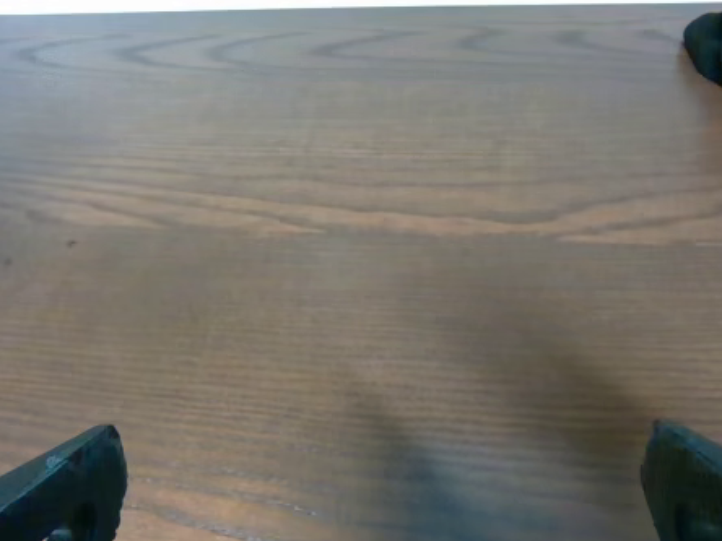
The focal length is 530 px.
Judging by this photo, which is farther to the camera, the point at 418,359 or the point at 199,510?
the point at 418,359

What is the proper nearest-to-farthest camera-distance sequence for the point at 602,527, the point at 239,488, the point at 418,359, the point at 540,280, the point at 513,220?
the point at 602,527, the point at 239,488, the point at 418,359, the point at 540,280, the point at 513,220

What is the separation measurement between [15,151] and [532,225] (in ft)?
1.27

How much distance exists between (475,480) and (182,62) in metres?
0.45

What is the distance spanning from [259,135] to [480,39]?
0.23 meters

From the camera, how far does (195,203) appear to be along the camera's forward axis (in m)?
0.35

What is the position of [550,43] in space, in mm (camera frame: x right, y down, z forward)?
(172, -206, 470)

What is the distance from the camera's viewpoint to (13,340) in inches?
11.23

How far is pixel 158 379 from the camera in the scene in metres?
0.26

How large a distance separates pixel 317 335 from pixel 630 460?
152 millimetres

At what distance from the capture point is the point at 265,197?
1.149 ft

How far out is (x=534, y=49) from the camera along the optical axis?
18.23 inches

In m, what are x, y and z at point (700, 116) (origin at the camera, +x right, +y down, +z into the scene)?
(0.248, -0.113, 0.376)

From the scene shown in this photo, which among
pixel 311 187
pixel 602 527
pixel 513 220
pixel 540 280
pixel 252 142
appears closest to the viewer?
pixel 602 527

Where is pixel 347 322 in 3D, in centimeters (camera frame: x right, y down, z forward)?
(-0.7, 2.7, 27.5)

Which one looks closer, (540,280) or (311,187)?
(540,280)

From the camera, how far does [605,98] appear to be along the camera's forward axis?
0.40 m

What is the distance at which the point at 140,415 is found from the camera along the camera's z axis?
0.813ft

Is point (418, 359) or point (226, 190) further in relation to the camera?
point (226, 190)

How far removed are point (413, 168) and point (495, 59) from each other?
171 millimetres

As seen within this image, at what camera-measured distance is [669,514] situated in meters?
0.09

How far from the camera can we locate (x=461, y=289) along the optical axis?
28.3 centimetres

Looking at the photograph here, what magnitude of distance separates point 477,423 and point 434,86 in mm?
297
